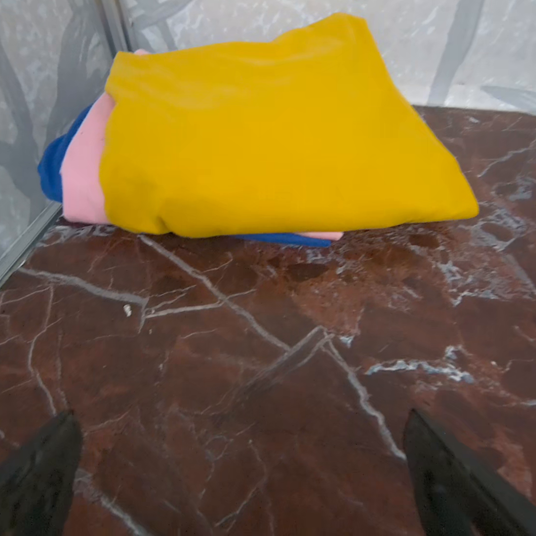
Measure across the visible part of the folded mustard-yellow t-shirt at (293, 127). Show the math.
Real size ≈ 23.1 cm
Edge pixels: (104, 149), (417, 114)
Apparent size = √((417 - 104)² + (149 - 114)²) = 315 px
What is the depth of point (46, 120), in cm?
35.0
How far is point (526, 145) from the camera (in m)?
0.302
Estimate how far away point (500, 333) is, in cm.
18.9
